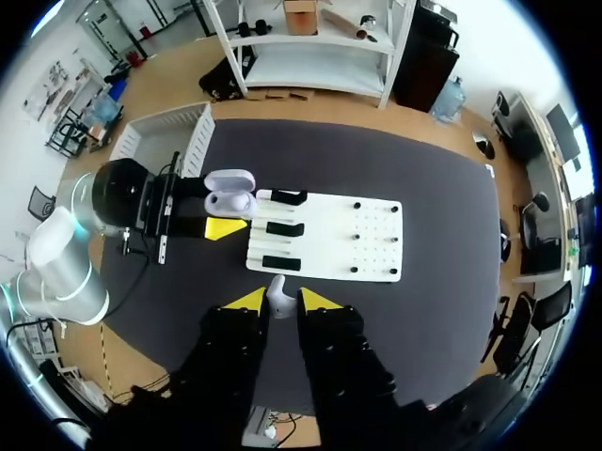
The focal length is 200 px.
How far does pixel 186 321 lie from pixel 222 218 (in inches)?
12.68

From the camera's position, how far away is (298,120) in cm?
43.8

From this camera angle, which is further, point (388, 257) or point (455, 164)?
point (455, 164)

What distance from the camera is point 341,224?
1.190 feet

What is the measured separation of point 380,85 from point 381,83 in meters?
0.05

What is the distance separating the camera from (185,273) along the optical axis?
1.230 feet

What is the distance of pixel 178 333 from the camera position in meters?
0.34

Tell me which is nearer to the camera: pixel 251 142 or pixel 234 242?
pixel 234 242

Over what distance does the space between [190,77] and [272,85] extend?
46.46 inches

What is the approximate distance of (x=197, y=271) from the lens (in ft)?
1.23

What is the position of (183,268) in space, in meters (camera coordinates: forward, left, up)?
(0.378, 0.227, -0.106)

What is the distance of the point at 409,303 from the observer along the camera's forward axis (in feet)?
1.04

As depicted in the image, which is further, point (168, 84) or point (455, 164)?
point (168, 84)

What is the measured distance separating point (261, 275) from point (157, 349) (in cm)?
35.4

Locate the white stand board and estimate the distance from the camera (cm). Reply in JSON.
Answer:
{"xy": [376, 246], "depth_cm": 34.6}

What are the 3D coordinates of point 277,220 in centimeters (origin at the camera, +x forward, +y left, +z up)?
(37.6, 2.3, -0.2)

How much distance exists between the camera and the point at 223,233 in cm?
18.6

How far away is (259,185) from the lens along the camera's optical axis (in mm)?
405

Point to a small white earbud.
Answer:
(277,296)
